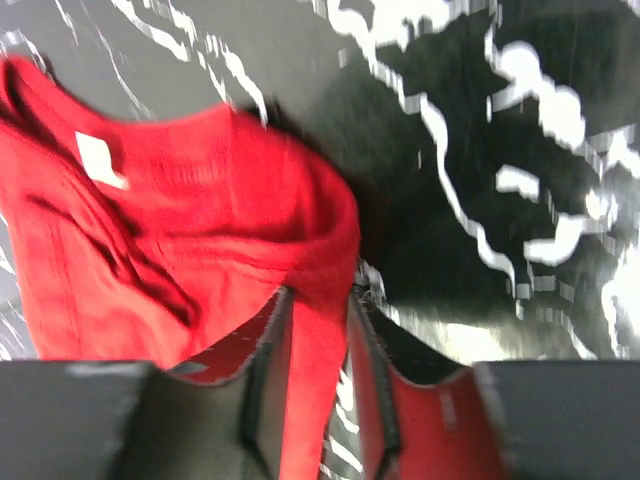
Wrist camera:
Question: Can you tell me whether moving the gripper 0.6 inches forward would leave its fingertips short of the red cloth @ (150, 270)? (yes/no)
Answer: yes

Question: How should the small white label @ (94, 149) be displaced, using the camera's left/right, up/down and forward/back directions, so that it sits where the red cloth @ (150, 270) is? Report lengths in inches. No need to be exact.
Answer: 1 inch right, then 2 inches down, then 0 inches forward

